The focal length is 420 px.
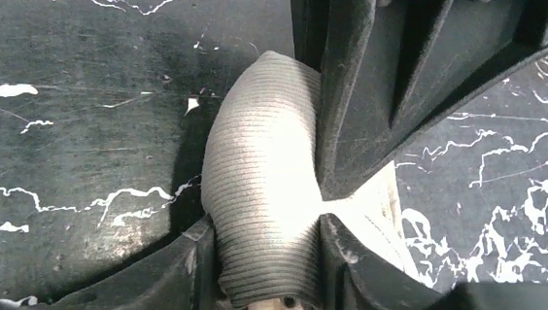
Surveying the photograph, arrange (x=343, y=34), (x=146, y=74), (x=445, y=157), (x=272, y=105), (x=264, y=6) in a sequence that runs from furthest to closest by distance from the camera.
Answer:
(x=445, y=157)
(x=264, y=6)
(x=146, y=74)
(x=272, y=105)
(x=343, y=34)

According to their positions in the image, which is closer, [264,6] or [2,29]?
[2,29]

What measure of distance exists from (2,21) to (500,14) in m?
0.15

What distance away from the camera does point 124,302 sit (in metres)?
0.07

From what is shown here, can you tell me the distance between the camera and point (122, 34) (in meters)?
0.16

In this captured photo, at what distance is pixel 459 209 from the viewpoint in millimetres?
227

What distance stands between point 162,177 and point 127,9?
0.215ft

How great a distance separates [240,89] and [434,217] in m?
0.13

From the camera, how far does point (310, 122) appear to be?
0.453ft

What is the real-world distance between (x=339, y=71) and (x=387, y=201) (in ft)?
0.24

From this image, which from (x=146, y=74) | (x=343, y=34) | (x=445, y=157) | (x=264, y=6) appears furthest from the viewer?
(x=445, y=157)

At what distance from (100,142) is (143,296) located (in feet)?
0.28

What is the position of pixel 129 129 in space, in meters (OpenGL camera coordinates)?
(-0.051, 0.009, -0.151)

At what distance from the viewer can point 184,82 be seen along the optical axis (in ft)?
0.54

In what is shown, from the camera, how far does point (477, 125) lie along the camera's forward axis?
0.26 metres

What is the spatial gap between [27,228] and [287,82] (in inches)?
3.60

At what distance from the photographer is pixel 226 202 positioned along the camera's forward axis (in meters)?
0.13

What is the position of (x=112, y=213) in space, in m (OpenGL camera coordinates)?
(-0.053, -0.019, -0.141)

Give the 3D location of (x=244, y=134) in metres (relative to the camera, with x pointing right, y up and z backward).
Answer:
(-0.009, 0.006, -0.131)

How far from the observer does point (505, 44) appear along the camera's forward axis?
0.419 feet

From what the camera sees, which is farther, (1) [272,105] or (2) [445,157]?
(2) [445,157]

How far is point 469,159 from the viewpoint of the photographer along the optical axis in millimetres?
243
